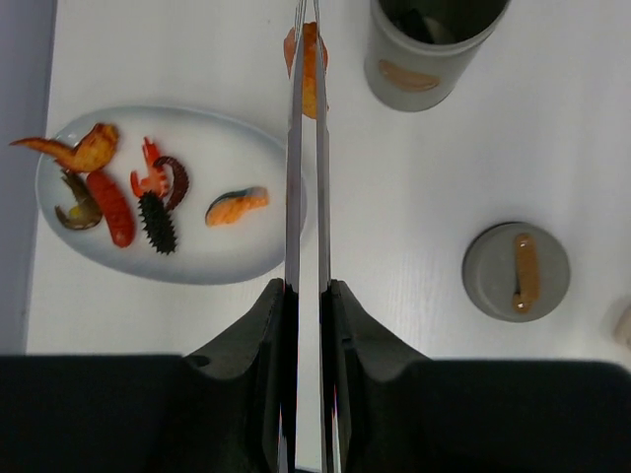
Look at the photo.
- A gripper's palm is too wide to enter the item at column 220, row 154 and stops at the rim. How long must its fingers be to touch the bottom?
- 0.02 m.
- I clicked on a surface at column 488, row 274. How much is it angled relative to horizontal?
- 5°.
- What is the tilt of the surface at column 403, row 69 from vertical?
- 0°.
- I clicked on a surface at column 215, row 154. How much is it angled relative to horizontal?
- 3°.
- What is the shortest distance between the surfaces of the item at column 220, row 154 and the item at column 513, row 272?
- 0.20 m.
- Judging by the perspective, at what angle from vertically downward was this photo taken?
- 6°.
